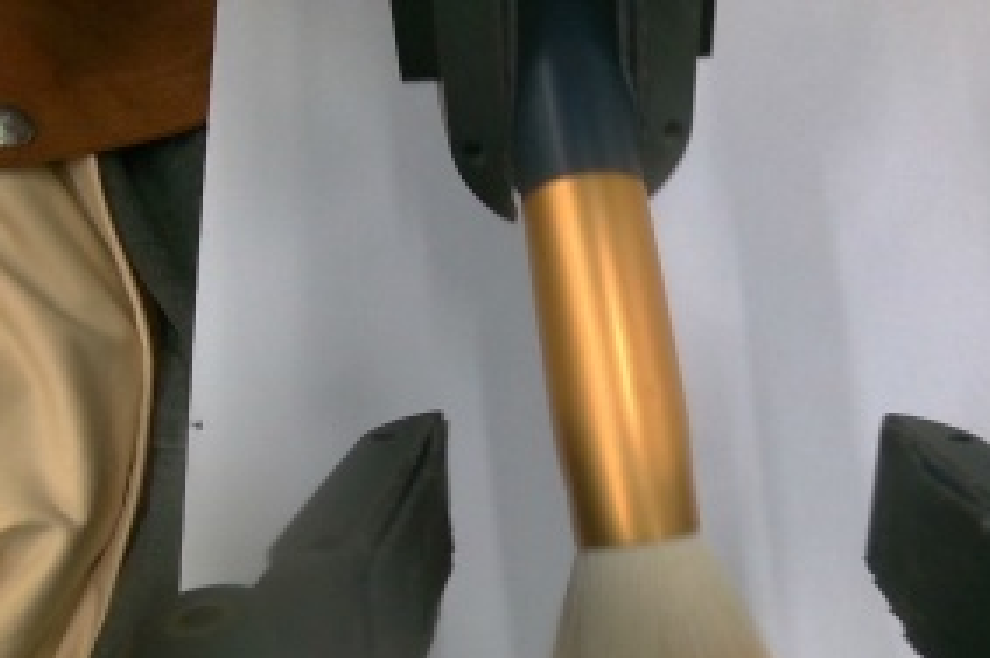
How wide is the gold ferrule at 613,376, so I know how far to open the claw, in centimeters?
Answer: ~1.6 centimeters
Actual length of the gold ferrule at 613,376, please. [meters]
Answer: ~0.047 meters
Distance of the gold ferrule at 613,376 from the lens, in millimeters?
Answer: ~94 millimeters
